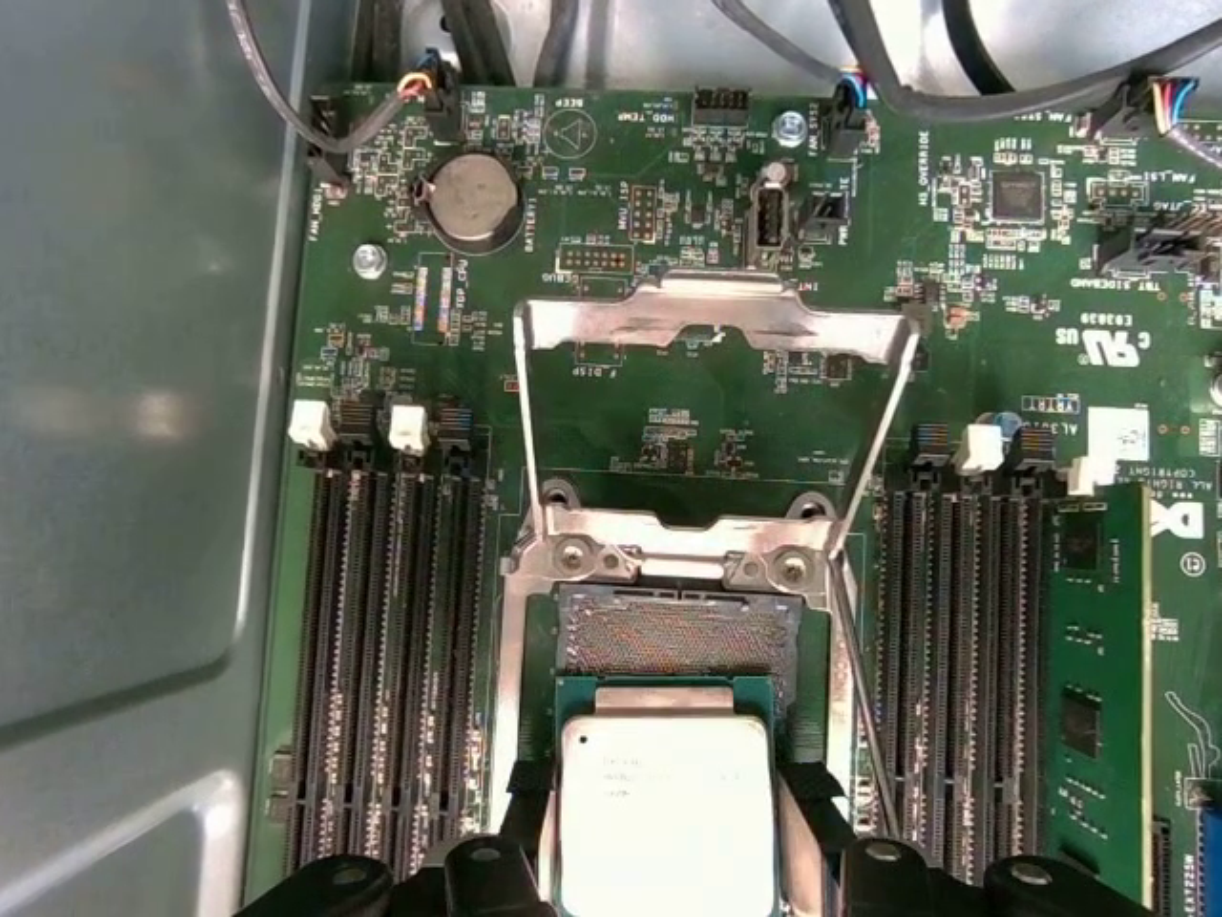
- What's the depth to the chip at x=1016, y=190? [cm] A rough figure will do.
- Approximately 17 cm
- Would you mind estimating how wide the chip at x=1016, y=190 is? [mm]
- Approximately 12 mm
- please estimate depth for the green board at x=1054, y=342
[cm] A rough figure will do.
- Approximately 17 cm
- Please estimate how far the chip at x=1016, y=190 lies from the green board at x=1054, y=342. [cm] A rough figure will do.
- Approximately 4 cm
